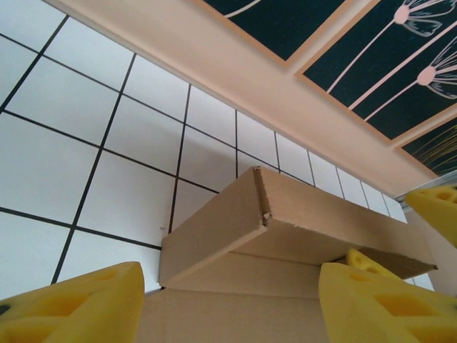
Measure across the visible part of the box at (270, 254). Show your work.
Real span ≈ 30.4 cm
Edges: (161, 254), (430, 254)
Span in the image = 430 - 161 = 269 px
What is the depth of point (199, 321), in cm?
29.9
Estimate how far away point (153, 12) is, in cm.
43.3
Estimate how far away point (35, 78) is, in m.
0.321
